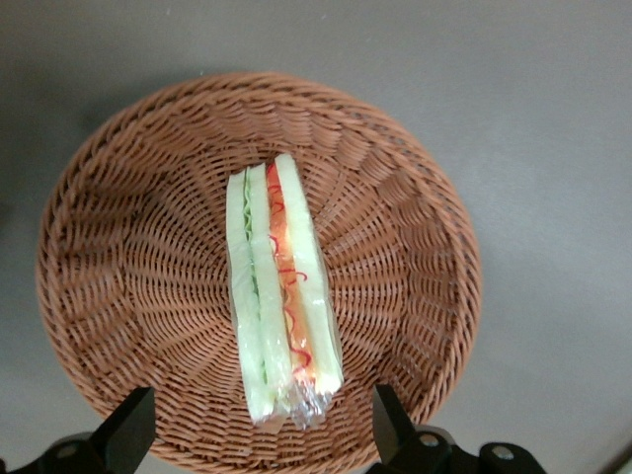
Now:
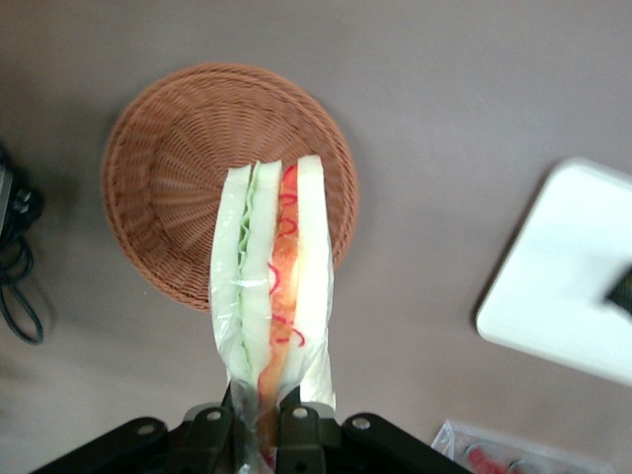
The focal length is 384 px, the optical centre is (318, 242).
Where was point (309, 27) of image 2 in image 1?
[452, 53]
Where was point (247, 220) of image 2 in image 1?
moved
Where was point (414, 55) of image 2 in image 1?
[601, 136]
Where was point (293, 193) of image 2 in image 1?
moved
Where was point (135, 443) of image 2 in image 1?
on the gripper
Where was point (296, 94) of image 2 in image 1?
[422, 163]
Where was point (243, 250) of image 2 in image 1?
moved
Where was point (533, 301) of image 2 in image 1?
out of view
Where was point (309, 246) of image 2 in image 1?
moved
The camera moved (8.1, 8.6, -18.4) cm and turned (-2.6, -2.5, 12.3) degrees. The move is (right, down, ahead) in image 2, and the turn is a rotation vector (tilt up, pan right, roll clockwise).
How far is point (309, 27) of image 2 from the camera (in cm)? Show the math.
In image 1: (452, 53)
Lens distortion: small
Corrected for the turn = (452, 53) rotated by (2.6, 2.5, -12.3) degrees = (427, 1)
Parallax in x = 427 - 309 = 118 px
Pixels from centre = 427 - 318 = 109 px
Depth = (focal length · move right - pixels from centre · move ahead) / parallax = (384 · 8.1 - 109 · (-18.4)) / 118 = (3110.4 - (-2005.6)) / 118 = 5116 / 118 = 43.4 cm
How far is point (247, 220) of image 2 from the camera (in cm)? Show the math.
In image 1: it moved, so can't triangulate
Depth by eye ≈ 14.9 cm
